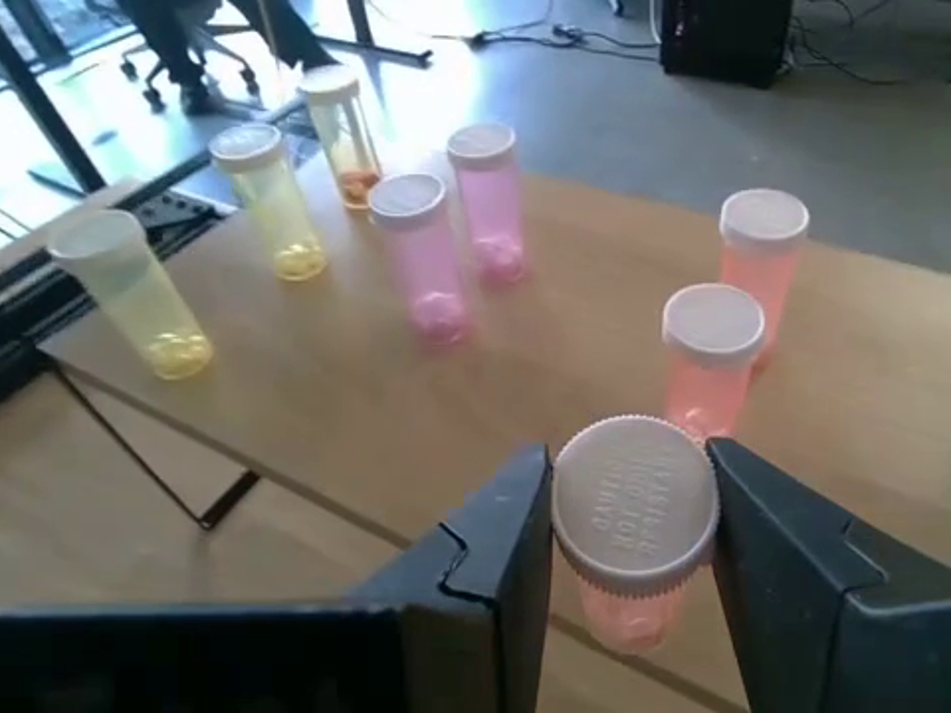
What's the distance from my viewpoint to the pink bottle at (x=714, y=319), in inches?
I'd estimate 6.6 in.
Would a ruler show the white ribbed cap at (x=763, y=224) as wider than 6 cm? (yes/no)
No.
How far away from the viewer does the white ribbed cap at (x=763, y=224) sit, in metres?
Estimated at 0.193 m.
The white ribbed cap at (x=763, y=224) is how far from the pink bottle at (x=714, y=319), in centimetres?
About 4.5 cm.
